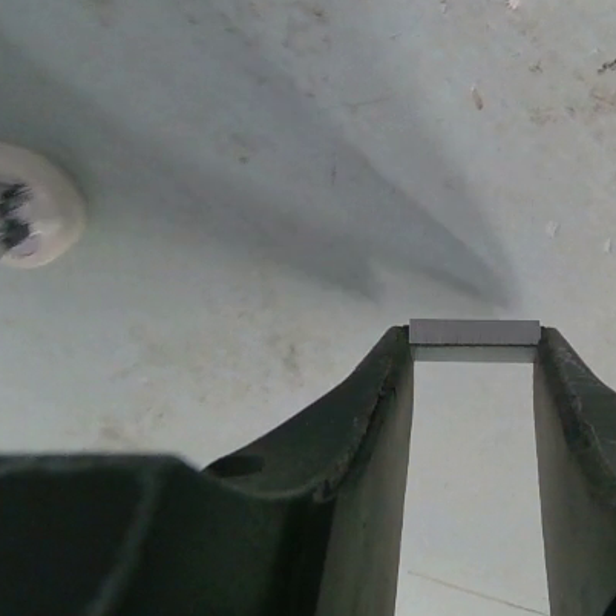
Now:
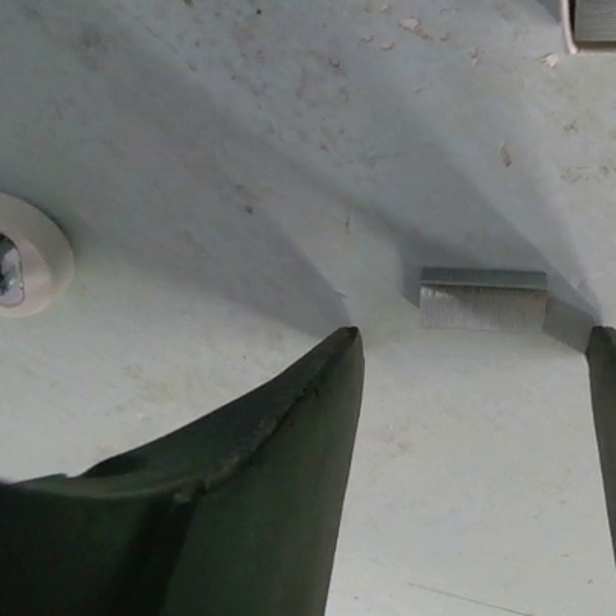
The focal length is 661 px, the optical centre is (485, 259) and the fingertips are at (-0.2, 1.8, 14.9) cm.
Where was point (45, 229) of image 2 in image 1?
[60, 183]
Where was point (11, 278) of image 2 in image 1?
[26, 227]
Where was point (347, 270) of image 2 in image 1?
[334, 220]
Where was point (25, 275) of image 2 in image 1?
[39, 223]
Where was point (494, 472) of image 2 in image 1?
[486, 441]
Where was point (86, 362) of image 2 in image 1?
[92, 322]
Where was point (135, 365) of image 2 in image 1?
[139, 324]
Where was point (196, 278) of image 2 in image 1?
[196, 230]
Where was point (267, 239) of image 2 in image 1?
[260, 190]
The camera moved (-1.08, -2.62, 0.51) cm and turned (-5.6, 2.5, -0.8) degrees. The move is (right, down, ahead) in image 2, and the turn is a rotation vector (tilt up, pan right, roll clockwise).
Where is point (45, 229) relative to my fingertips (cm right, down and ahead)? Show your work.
Match in image 1: (60, 183)
Lens distortion: small
With the camera's turn undone = (60, 183) rotated by (5.6, -2.5, 0.8) degrees = (12, 107)
Disparity in y = 107 - 229 = -122 px
Pixels from centre = 107 - 259 = -152 px
Depth = (focal length × move down - pixels from centre × move ahead) / disparity = (661 × (-2.62) - (-152) × 0.51) / (-122) = (-1731.82 - (-77.52)) / (-122) = -1654.3 / (-122) = 13.6 cm
Right of the camera = (x - centre x) × depth / focal length = (45 - 485) × 13.6 / 661 = -9.1 cm
Down from the camera = (y - centre y) × depth / focal length = (229 - 259) × 13.6 / 661 = -0.6 cm
Offset = (right, down, depth) - fingertips = (-9.1, -0.6, 13.6) - (-0.2, 1.8, 14.9) = (-8.9, -2.4, -1.3) cm
If I closed now, would that point be between the fingertips? no
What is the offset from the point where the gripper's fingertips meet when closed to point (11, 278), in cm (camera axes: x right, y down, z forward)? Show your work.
Match in image 1: (26, 227)
Lens distortion: small
With the camera's turn undone = (26, 227) rotated by (5.6, -2.5, 0.8) degrees = (-22, 153)
Disparity in y = 153 - 278 = -125 px
Pixels from centre = 153 - 259 = -106 px
Depth = (focal length × move down - pixels from centre × move ahead) / disparity = (661 × (-2.62) - (-106) × 0.51) / (-125) = (-1731.82 - (-54.06)) / (-125) = -1677.76 / (-125) = 13.4 cm
Right of the camera ≈ -9.8 cm
Down from the camera ≈ 0.4 cm
Offset = (right, down, depth) - fingertips = (-9.8, 0.4, 13.4) - (-0.2, 1.8, 14.9) = (-9.6, -1.4, -1.5) cm
If I closed now, would that point be between the fingertips? no
